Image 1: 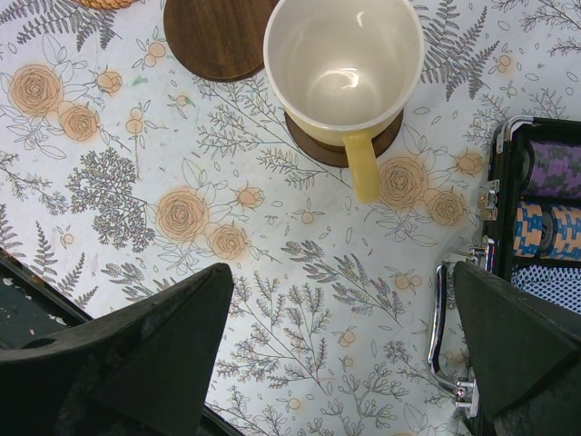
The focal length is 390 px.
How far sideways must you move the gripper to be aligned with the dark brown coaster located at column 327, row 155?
left by 1.2 cm

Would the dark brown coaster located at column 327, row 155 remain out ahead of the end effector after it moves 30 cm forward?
no

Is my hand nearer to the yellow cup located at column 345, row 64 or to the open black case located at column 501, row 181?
the open black case

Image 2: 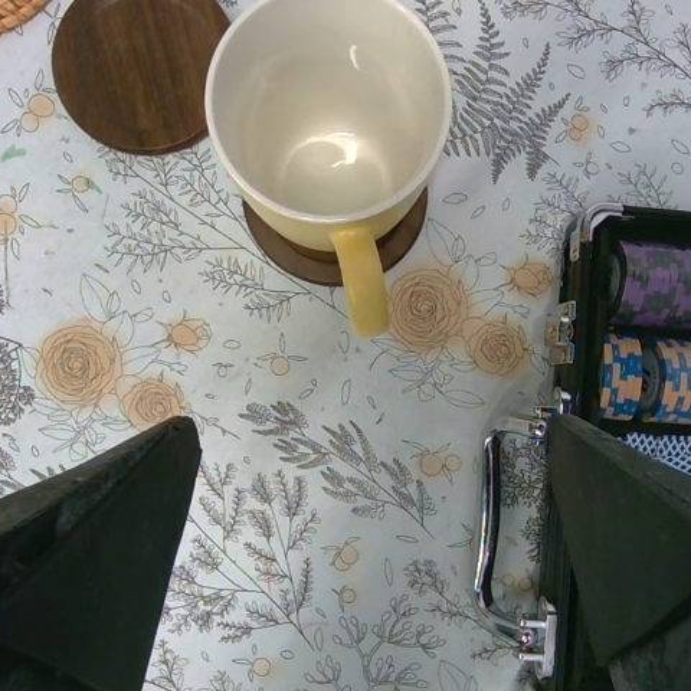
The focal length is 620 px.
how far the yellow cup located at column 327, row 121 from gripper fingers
19.2 cm

